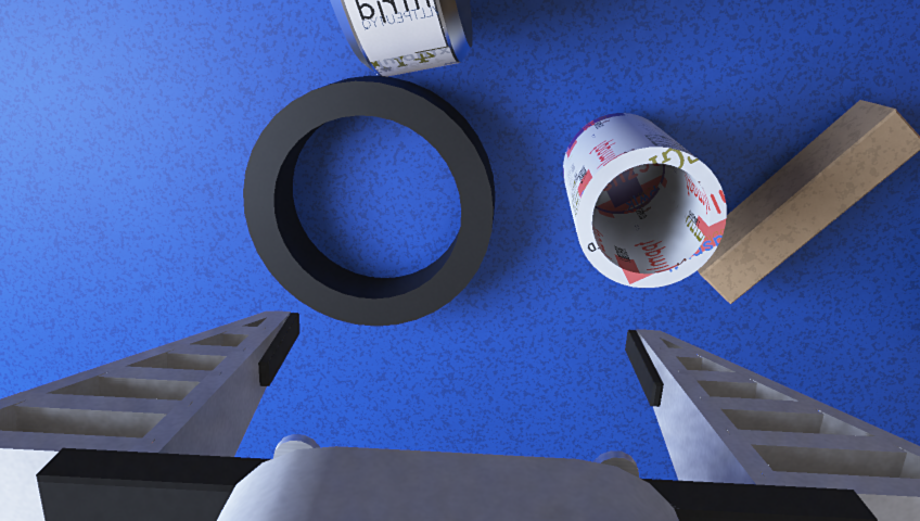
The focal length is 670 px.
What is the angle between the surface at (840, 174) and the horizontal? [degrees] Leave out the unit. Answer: 0
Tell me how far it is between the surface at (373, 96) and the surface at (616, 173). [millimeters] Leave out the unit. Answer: 100
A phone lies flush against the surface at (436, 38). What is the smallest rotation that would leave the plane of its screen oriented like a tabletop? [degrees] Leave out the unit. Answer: 53
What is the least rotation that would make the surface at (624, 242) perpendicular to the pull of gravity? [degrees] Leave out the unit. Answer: 90
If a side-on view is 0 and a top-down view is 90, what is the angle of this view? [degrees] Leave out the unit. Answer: 69
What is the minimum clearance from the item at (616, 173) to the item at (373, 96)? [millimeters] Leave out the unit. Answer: 29
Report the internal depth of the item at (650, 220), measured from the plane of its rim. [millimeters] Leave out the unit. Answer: 71
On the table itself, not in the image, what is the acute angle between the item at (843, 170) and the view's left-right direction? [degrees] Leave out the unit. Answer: 47
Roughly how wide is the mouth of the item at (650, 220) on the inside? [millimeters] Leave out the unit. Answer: 36
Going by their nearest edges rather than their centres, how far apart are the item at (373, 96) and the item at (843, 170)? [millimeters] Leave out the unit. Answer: 83
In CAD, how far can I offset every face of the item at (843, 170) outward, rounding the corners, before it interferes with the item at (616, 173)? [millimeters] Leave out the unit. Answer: 25
